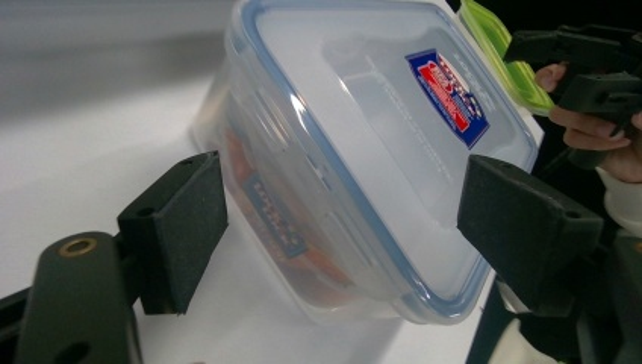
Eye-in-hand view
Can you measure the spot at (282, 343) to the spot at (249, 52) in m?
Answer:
distance from the spot at (282, 343) to the spot at (249, 52) is roughly 0.110 metres
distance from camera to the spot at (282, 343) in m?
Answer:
Relative to the camera, the spot at (282, 343) sits at a depth of 0.133 metres.
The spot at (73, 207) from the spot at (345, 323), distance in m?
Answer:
The actual distance between the spot at (73, 207) and the spot at (345, 323) is close to 0.121 metres.
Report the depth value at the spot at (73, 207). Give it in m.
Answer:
Along the camera's viewing axis, the spot at (73, 207) is 0.111 metres out.
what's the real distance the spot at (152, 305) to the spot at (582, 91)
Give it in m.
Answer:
The spot at (152, 305) and the spot at (582, 91) sit about 0.263 metres from each other.
